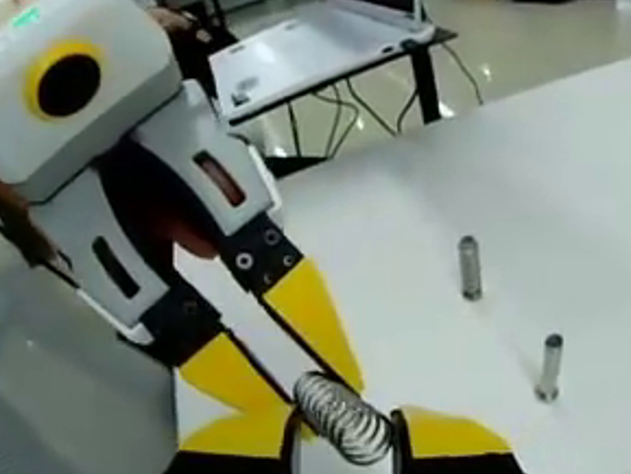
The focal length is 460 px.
Seen from the camera, the point at x=520, y=73 lies at a depth of 107.4 inches.
In camera coordinates, the point at x=68, y=27 has a depth of 4.3 inches.
Looking at the point at x=156, y=267 and the point at x=470, y=396, the one further back is the point at x=470, y=396.
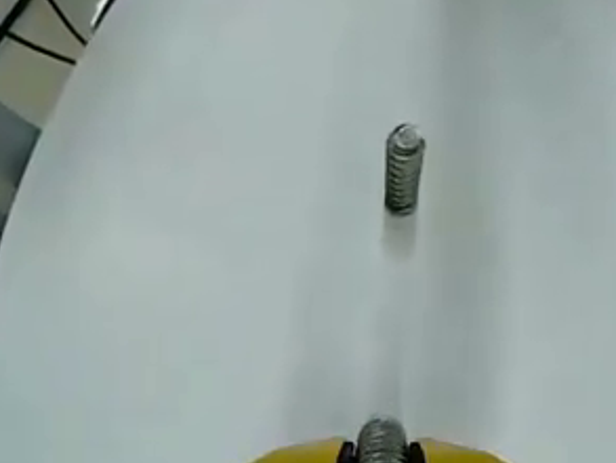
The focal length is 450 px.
Seen from the camera, the point at x=207, y=308 lies at a depth of 8.4 inches.
In camera coordinates, the point at x=539, y=386 has a depth of 6.8 inches.
